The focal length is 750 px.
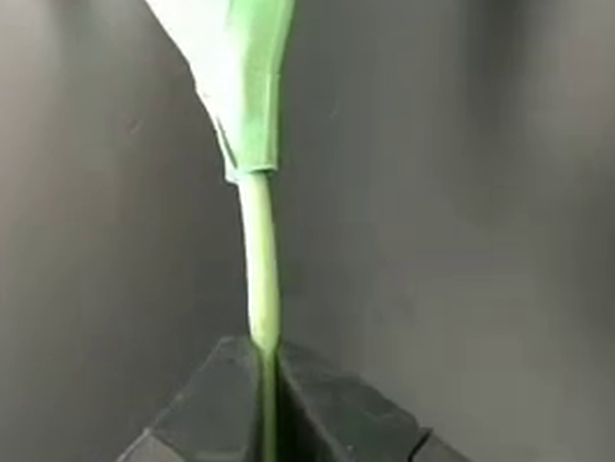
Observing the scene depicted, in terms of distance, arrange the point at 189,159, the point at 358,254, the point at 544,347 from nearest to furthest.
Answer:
the point at 544,347, the point at 358,254, the point at 189,159

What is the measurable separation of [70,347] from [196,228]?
0.189ft

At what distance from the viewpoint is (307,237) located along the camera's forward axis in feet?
0.81

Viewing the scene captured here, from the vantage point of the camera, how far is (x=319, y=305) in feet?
0.75

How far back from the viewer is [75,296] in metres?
0.24

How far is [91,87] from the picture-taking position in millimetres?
306

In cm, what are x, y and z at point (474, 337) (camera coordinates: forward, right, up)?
(21.8, 4.6, -3.0)

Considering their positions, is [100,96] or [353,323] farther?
[100,96]

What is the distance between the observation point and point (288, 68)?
11.77 inches

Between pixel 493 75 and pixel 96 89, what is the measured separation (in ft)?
0.51

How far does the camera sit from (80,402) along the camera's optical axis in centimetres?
21.5

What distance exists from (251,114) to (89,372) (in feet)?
0.46

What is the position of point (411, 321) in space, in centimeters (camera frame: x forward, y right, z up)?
(22.3, 2.9, -2.6)

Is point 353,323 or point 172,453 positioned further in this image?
point 353,323

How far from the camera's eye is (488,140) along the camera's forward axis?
264 millimetres

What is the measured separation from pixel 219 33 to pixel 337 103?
17.6cm

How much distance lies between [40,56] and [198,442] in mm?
291

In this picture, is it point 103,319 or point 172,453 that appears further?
point 103,319

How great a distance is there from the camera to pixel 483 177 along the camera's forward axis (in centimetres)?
25.4

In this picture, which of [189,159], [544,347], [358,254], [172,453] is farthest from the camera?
[189,159]

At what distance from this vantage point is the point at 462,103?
277 millimetres

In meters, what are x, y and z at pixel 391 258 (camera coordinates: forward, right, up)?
(0.238, 0.025, -0.009)

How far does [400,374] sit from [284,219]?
67mm
